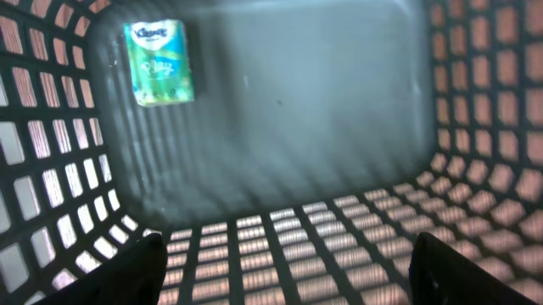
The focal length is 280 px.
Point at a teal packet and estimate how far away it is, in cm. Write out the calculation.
Location: (161, 75)
Edge pixels: (153, 22), (165, 104)
Span in the image = sqrt((165 - 153)^2 + (104 - 22)^2) = 83 px
True span: about 7.5 cm
Depth = focal length * true span / span in the image = 280 * 7.5 / 83 = 25.3 cm
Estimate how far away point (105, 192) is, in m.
0.25
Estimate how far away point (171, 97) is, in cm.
25.8
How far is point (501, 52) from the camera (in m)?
0.24
